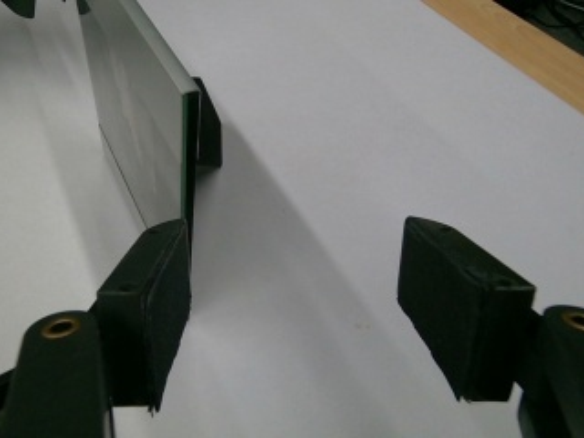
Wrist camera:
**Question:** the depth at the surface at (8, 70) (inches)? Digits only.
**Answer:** 13.8

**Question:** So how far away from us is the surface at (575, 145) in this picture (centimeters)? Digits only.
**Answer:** 32.3

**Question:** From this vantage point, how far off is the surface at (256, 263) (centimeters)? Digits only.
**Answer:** 25.8

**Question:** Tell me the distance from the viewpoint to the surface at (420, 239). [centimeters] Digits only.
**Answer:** 9.2

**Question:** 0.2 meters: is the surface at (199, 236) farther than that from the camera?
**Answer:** Yes.

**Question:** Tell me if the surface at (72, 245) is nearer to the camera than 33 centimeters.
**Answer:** Yes.

